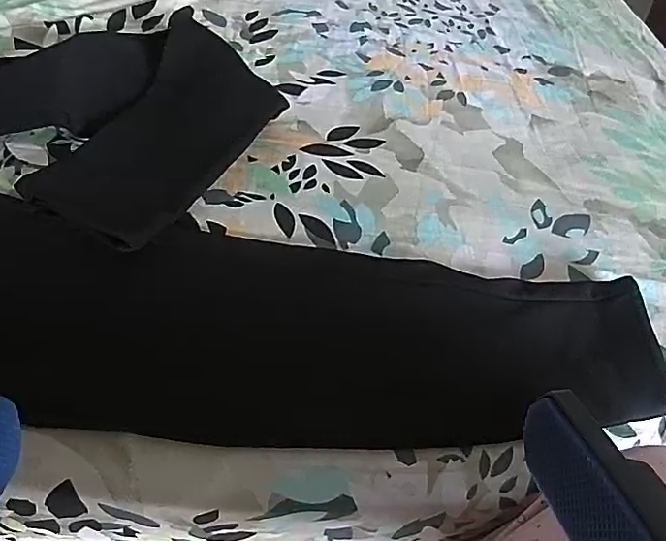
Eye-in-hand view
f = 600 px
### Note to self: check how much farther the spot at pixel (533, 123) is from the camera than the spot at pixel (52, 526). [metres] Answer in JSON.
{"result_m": 0.308}

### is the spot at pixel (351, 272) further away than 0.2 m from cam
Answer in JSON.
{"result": true}

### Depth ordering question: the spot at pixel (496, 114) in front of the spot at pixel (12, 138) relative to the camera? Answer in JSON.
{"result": false}

